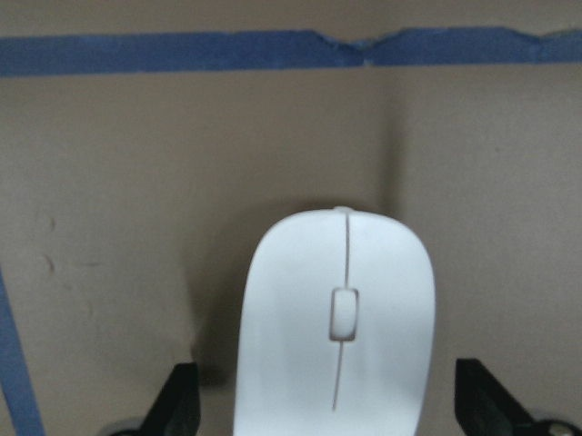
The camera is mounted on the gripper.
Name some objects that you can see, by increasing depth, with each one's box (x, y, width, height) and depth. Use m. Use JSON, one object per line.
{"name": "blue tape", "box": [0, 27, 582, 50], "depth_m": 0.116}
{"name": "white computer mouse", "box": [234, 207, 201, 229], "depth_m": 0.117}
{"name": "blue tape", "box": [0, 272, 45, 164], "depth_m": 0.144}

